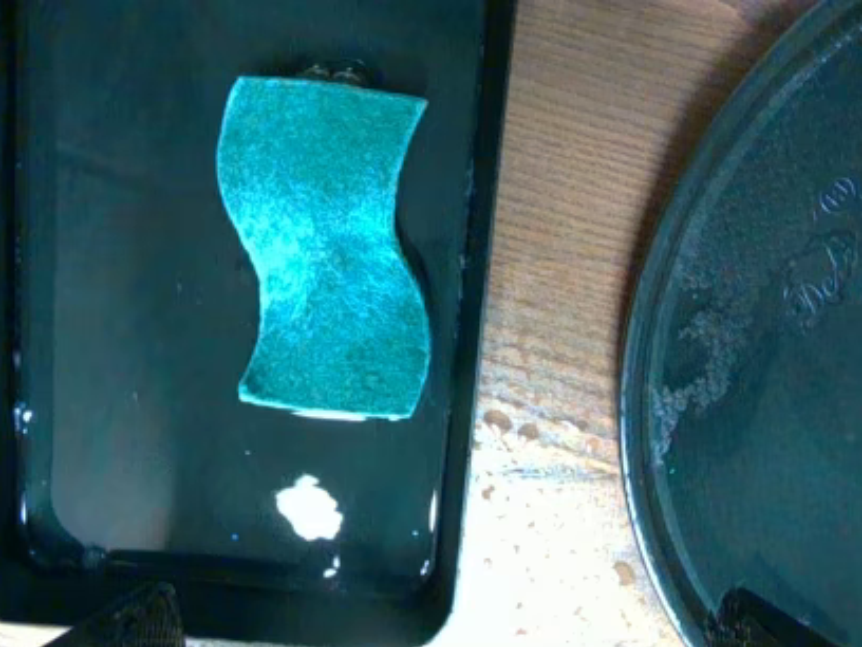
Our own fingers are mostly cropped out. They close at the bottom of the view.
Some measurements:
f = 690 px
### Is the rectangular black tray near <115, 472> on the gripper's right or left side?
Left.

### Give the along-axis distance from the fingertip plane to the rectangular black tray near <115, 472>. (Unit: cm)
16.3 cm.

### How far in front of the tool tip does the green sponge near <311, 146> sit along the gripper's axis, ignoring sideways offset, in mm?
170 mm.

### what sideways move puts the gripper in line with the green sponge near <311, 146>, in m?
0.045 m to the left.

